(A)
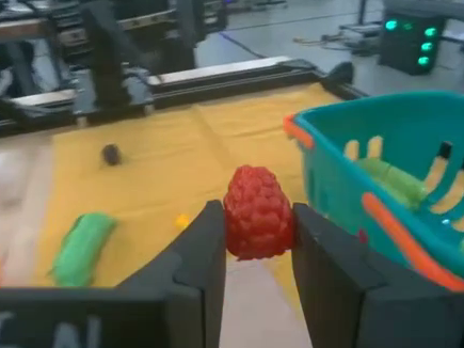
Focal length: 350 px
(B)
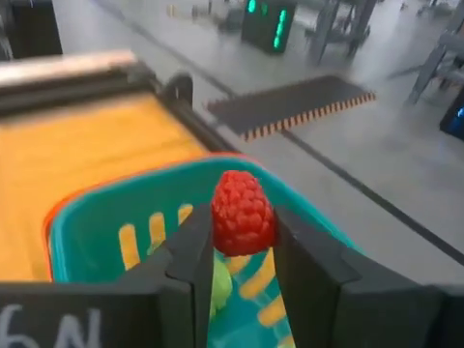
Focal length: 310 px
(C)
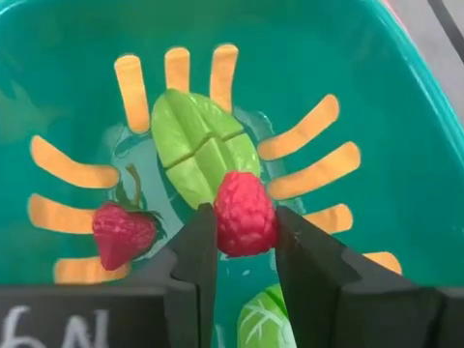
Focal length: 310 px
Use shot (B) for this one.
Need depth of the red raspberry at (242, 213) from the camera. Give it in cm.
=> By my estimate, the red raspberry at (242, 213) is 10.7 centimeters from the camera.
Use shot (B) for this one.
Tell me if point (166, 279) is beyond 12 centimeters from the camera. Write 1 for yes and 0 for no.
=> 0
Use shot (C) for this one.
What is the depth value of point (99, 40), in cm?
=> Along the camera's viewing axis, point (99, 40) is 13.3 centimeters out.
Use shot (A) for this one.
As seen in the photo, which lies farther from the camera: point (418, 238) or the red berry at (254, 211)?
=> Between point (418, 238) and the red berry at (254, 211), the object deeper in the scene is point (418, 238).
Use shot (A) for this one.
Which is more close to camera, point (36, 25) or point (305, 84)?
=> Between point (36, 25) and point (305, 84), the one that comes first in depth is point (305, 84).
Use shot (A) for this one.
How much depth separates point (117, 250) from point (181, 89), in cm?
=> The distance from the camera to point (181, 89) exceeds that to point (117, 250) by 30.6 centimeters.
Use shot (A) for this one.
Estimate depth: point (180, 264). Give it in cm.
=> Seen from the camera, point (180, 264) lies at a depth of 6.8 centimeters.
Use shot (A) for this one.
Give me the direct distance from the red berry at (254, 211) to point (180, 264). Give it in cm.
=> The estimated distance from point (180, 264) to the red berry at (254, 211) is 3.9 centimeters.
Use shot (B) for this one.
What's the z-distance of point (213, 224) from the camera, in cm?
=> The camera sees point (213, 224) at a depth of 9.9 centimeters.
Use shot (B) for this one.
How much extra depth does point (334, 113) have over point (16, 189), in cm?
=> Point (334, 113) is more remote from the camera than point (16, 189) by 210.1 centimeters.
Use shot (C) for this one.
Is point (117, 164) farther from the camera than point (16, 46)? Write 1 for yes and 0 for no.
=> 1
